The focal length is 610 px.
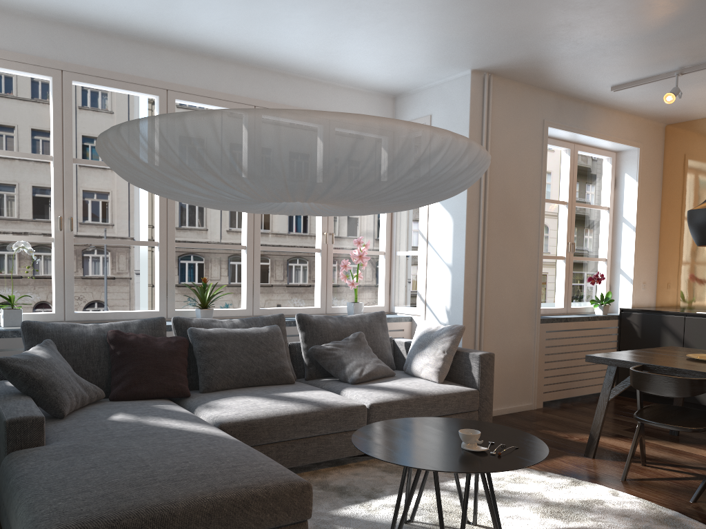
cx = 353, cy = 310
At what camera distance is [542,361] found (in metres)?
5.48

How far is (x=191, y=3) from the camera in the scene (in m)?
3.66

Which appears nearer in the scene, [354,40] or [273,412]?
[273,412]

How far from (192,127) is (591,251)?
52.5 metres

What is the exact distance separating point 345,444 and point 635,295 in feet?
13.4

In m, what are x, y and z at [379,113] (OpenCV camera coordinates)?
(0.24, -1.76, 5.45)

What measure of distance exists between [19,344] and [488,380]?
3026 millimetres

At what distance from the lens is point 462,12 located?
3711 mm

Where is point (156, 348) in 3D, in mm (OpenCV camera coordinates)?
(-1180, 232, 3667)

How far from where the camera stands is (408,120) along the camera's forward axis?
539cm

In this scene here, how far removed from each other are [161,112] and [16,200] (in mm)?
56150

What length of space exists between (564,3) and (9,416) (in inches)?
143

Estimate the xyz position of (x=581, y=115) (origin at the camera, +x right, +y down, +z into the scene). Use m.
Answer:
(2.09, -1.78, 5.57)

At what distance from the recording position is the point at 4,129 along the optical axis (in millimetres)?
51959

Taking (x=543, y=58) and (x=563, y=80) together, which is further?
(x=563, y=80)

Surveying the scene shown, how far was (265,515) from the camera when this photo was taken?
220cm

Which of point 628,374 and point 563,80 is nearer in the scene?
point 563,80

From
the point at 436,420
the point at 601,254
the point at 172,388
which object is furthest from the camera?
the point at 601,254

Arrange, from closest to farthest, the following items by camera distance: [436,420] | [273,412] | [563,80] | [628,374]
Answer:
[436,420]
[273,412]
[563,80]
[628,374]

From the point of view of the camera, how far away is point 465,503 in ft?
8.17

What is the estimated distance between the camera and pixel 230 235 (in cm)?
5341

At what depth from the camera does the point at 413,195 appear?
2.13m

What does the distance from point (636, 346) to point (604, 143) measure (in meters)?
2.00
